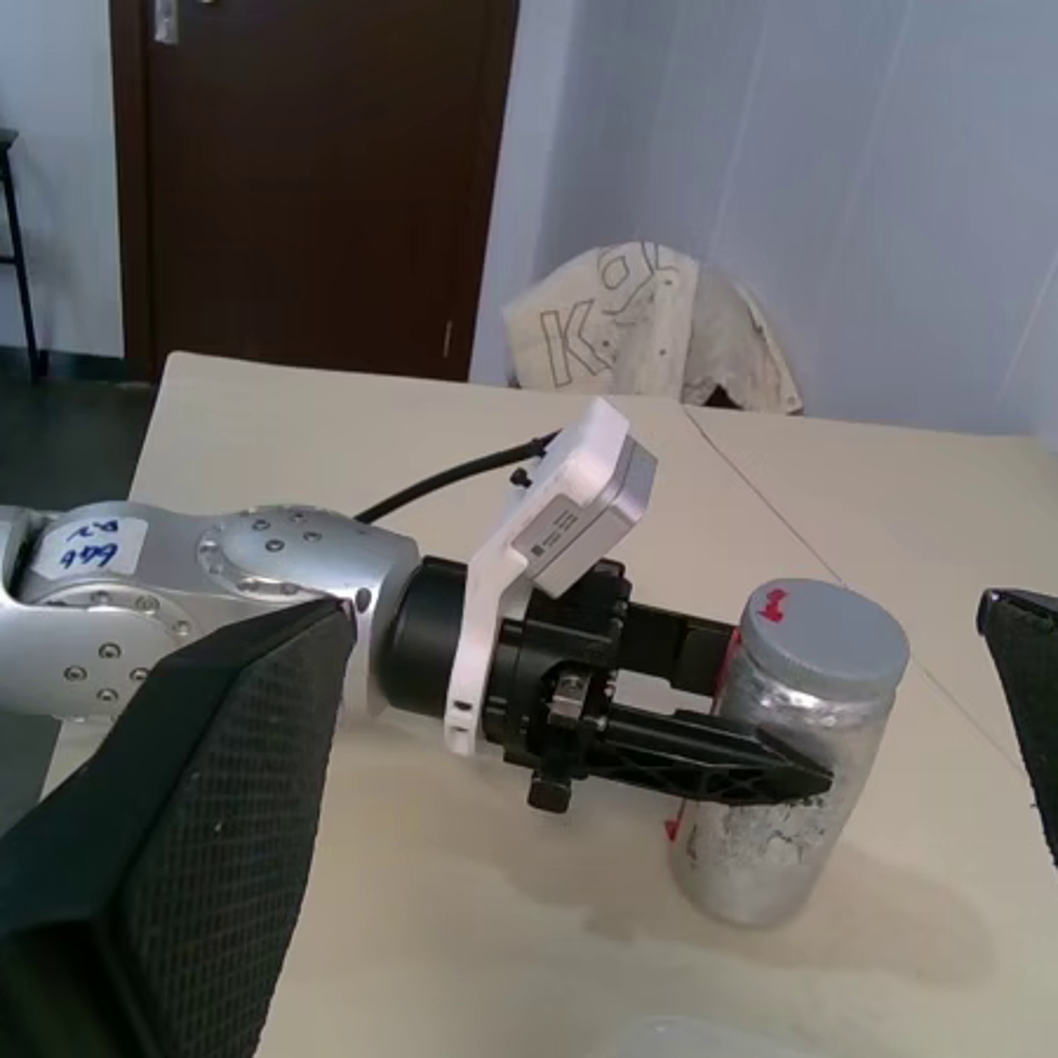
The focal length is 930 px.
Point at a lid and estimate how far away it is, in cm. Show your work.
Pixel: (833, 645)
Opposite edges: (746, 614), (902, 666)
Size in pixels = √((902 − 746)² + (666 − 614)²) = 164 px
Actual size ≈ 4.7 cm
Depth = focal length × actual size ÷ size in pixels = 930 × 4.7 ÷ 164 = 26.7 cm
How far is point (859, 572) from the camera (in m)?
0.572
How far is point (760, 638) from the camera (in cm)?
26.7
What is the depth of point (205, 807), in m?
0.066
